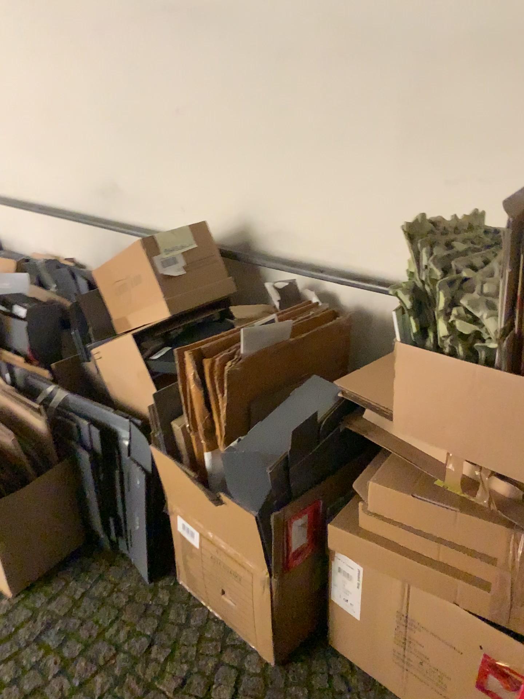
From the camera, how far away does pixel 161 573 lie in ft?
5.82

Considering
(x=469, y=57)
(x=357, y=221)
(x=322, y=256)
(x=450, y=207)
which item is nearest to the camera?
(x=469, y=57)

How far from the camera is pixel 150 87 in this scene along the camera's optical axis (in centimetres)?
203

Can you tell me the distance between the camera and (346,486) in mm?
1469

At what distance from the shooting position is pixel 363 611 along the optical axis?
1377 millimetres

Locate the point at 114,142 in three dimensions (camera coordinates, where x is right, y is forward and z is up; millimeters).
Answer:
(-571, 2256, 780)

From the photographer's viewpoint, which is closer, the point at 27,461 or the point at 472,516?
the point at 472,516

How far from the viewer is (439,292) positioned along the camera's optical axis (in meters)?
1.02

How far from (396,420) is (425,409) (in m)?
0.08

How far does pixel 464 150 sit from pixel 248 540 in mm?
1060

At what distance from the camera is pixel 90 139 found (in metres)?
2.36

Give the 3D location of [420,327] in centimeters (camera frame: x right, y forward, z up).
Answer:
(29, 106, 3)

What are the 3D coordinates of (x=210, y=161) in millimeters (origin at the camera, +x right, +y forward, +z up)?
(-171, 1947, 609)

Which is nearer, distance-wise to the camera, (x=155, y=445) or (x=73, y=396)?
(x=155, y=445)

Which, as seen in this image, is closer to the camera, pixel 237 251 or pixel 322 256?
pixel 322 256

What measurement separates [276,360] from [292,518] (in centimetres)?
38

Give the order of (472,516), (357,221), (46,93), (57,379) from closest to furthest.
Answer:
(472,516) → (357,221) → (57,379) → (46,93)

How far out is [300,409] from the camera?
1.33 metres

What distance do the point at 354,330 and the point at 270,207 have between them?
0.48 m

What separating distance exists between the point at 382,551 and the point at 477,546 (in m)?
0.21

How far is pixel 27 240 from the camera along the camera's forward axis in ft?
9.66

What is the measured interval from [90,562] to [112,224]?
135 centimetres

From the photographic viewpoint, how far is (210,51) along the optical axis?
180cm
